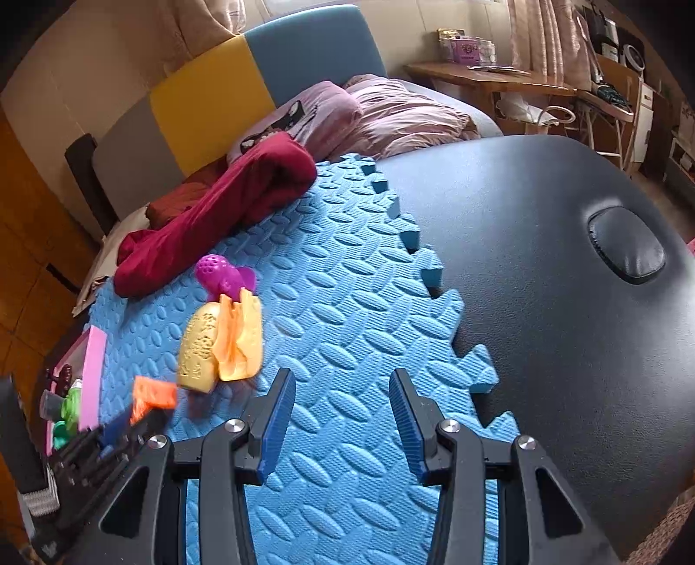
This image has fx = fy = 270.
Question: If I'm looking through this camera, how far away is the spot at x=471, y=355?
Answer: about 147 mm

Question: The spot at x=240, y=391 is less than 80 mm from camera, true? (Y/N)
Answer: N

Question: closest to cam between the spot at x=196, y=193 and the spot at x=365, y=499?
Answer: the spot at x=365, y=499

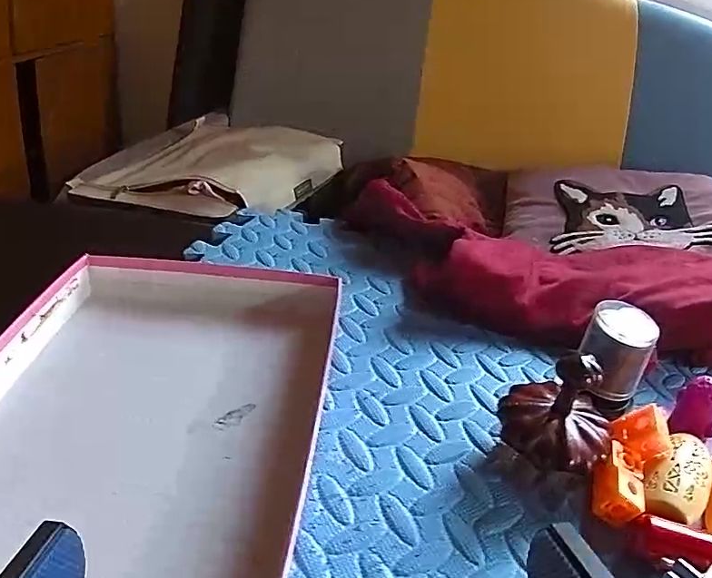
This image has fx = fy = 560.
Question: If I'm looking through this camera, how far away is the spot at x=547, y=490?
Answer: about 261 mm

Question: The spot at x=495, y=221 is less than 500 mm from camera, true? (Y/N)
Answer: N

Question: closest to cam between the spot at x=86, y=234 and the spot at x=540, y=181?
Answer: the spot at x=86, y=234

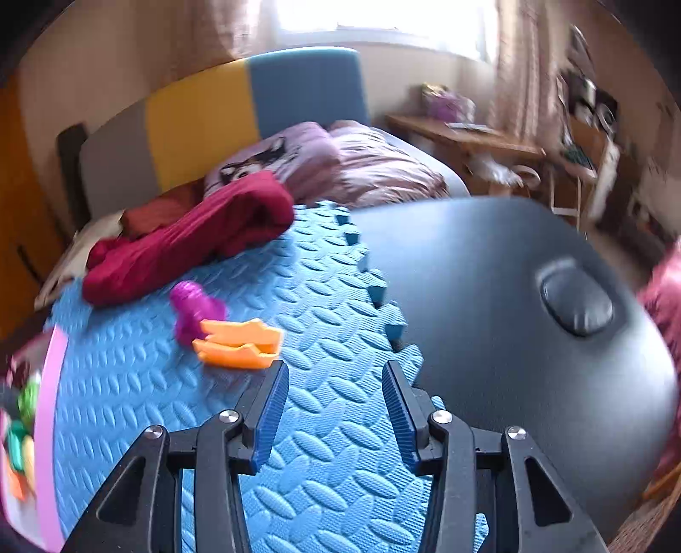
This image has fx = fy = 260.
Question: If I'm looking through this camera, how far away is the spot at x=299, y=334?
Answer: about 208 mm

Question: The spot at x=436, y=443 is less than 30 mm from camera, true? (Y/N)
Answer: N

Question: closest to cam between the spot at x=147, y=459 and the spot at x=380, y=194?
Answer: the spot at x=147, y=459

